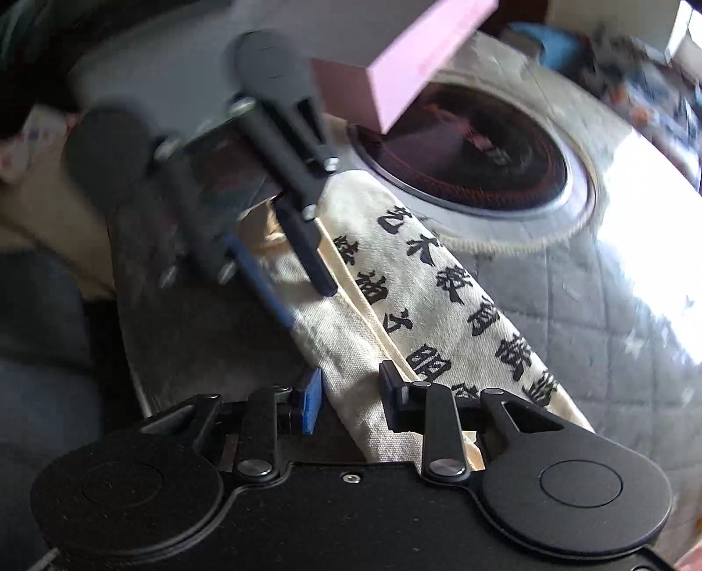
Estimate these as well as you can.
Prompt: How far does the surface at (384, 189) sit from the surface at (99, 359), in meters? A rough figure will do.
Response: The distance is about 0.26 m.

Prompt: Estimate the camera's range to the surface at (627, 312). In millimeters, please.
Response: The camera is 192 mm from the surface at (627, 312).

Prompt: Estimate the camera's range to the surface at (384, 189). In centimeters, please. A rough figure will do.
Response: That's 23 cm.

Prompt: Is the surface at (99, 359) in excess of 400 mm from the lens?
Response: Nope.

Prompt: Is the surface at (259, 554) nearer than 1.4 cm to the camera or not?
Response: Nope.

